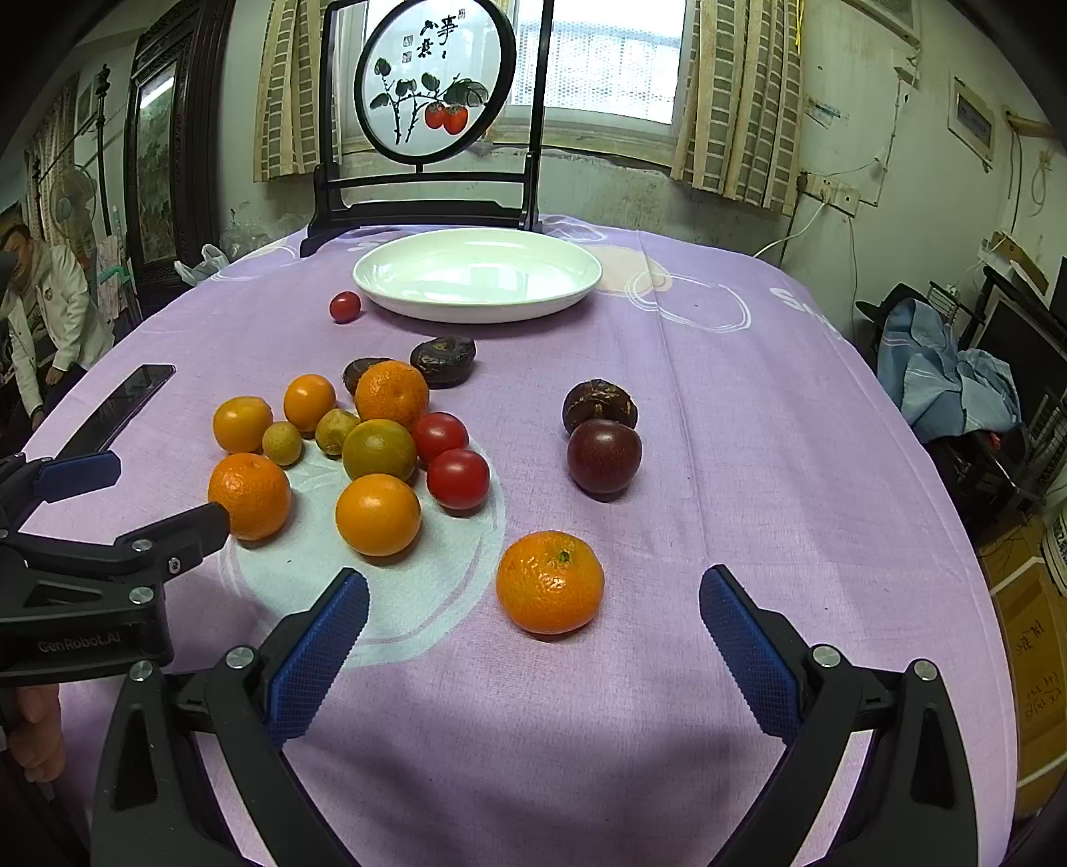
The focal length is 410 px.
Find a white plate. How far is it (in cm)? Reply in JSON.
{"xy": [427, 304], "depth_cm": 29.7}
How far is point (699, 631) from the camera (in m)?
0.160
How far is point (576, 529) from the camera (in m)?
0.199
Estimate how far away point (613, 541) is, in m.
0.196
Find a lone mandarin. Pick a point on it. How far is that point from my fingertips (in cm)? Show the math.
Where the fingertips would meet: at (539, 567), depth ~ 12.9 cm
Lone mandarin: at (549, 582), depth ~ 14.6 cm
Forward = object depth - fingertip depth = 14.6 - 12.9 = 1.7 cm
Right of the fingertips ~ 0.4 cm
Down from the fingertips ~ 1.0 cm
Distance = sqrt(forward**2 + right**2 + down**2) = sqrt(1.7**2 + 0.4**2 + 1.0**2) = 2.0 cm
